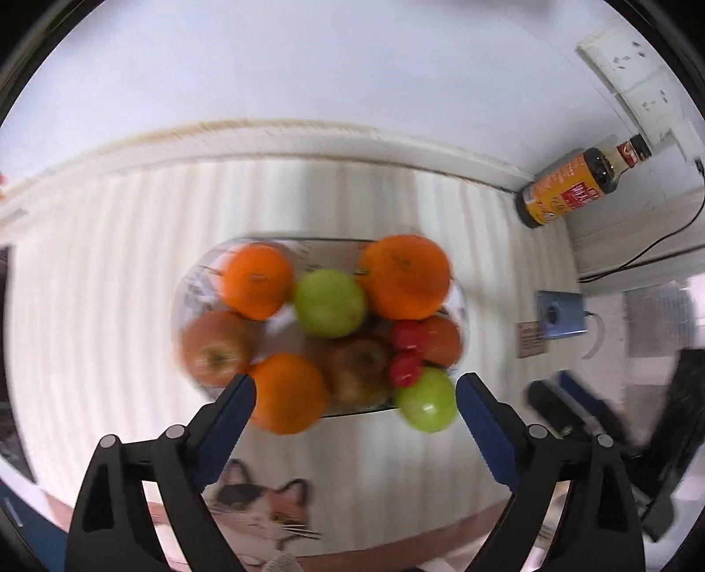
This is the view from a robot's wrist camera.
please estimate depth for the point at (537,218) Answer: 324 mm
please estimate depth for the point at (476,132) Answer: 258 mm
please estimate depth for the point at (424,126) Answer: 258 mm
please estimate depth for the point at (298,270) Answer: 237 mm
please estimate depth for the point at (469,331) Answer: 288 mm
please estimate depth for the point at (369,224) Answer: 274 mm
